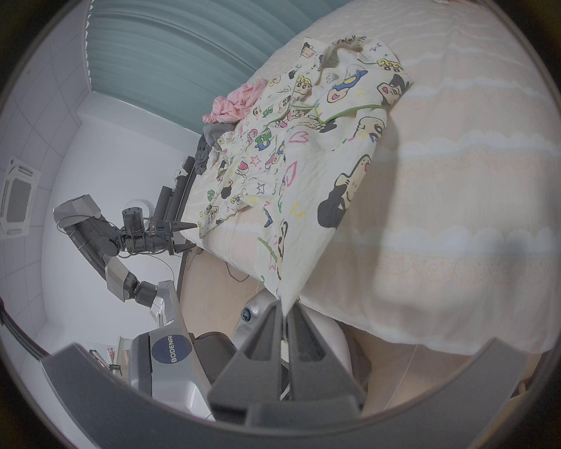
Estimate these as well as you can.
Prompt: If I'm looking through this camera, how far away is the spot at (x=358, y=323)?
Response: 10.8 centimetres.

Prompt: The spot at (x=184, y=258) or the spot at (x=173, y=206): which one is nearer the camera?
Response: The spot at (x=173, y=206).

Prompt: Given the spot at (x=344, y=248) and the spot at (x=340, y=330), return the one farther from the camera.
Response: The spot at (x=340, y=330).

Prompt: From the camera, how far is the spot at (x=384, y=246)?
Response: 10.1 centimetres.

Prompt: Let me check the distance from the spot at (x=184, y=258) to the spot at (x=340, y=330).
Response: 291.4 centimetres.

Prompt: Distance of the spot at (x=183, y=152) from the lens?
Response: 218.1 centimetres.

Prompt: need distance the spot at (x=173, y=206) to the spot at (x=344, y=248)
Response: 268.5 centimetres.

